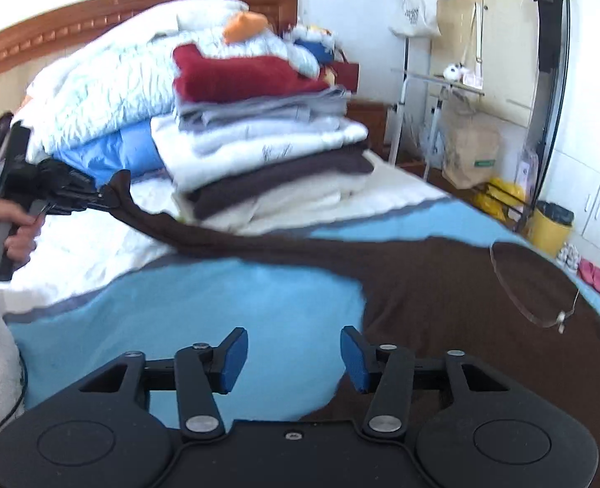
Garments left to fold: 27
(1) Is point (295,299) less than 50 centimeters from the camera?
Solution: Yes.
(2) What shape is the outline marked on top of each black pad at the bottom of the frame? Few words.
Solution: Round, like an oval
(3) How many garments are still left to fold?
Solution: 27 garments
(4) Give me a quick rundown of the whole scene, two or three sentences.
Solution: A brown garment is spread over a blue and white bed cover, with a black gripper at the left holding the end of a sleeve. Folded clothes and bedding are piled toward the headboard. A rack, bags and a yellow bin are in the background on the right, and black hardware with blue tips fills the bottom of the frame.
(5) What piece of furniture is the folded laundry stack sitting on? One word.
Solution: Bed
